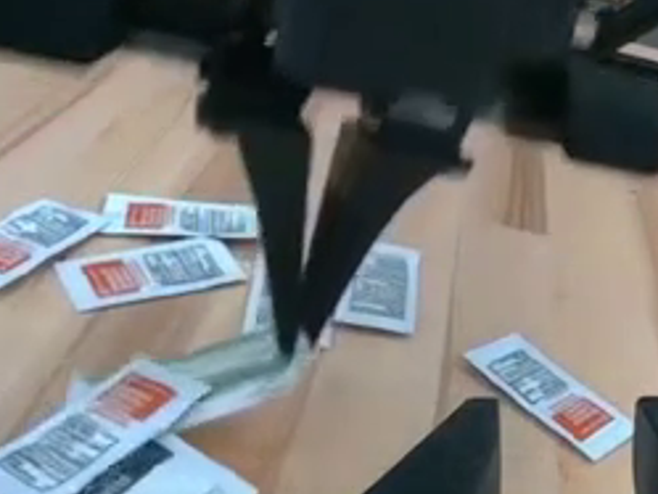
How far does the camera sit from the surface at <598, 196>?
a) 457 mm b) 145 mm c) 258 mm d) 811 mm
a
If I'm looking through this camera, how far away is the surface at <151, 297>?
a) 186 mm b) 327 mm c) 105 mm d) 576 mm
b
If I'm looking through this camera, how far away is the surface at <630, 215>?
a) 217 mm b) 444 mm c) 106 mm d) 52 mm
b
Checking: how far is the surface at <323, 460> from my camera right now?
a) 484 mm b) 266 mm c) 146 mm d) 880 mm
b
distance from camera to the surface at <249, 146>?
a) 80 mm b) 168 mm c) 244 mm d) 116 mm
c
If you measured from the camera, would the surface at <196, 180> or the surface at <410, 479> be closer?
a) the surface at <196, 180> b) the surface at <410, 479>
b
